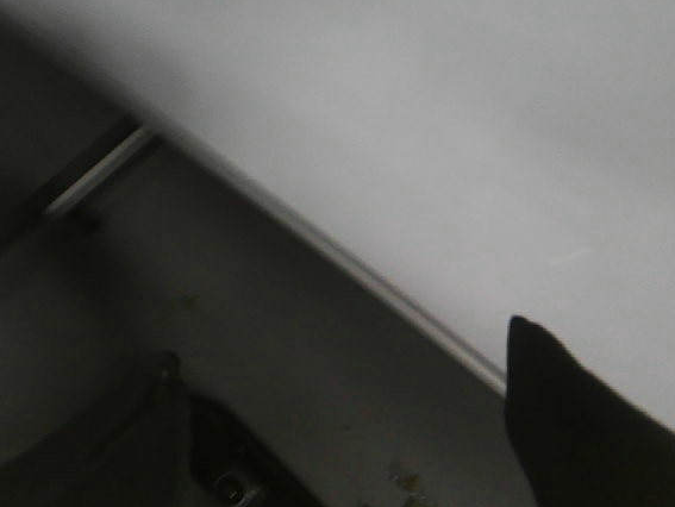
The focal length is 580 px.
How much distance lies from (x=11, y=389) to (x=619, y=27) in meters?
1.202

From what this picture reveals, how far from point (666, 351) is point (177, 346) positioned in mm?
960

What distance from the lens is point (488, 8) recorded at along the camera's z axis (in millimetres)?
314

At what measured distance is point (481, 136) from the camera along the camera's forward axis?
1.138 feet

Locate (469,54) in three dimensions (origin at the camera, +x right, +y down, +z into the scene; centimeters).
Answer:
(7.5, -11.4, 33.1)

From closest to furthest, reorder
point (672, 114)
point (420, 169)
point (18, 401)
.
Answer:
1. point (672, 114)
2. point (420, 169)
3. point (18, 401)

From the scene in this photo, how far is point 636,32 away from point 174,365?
0.269m

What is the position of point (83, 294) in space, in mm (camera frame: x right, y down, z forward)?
(-514, 83, 1202)

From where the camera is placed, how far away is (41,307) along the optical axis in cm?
119.7

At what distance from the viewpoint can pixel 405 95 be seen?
14.56 inches

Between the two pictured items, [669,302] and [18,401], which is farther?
[18,401]

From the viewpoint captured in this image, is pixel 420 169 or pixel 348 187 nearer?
pixel 420 169

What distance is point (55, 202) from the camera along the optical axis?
3.974 feet

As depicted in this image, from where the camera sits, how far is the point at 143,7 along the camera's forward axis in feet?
1.600

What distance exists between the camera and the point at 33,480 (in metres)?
0.073

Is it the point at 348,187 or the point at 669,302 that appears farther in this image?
the point at 348,187

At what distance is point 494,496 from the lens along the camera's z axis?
1003mm

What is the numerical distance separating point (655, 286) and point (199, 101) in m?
0.372

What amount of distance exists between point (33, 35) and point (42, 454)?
647mm

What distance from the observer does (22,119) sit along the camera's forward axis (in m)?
1.048

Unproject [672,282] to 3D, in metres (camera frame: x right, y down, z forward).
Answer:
(0.176, 0.015, 0.312)

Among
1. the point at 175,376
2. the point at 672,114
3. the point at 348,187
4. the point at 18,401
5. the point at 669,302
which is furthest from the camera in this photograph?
the point at 18,401

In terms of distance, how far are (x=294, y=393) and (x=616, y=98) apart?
0.894m
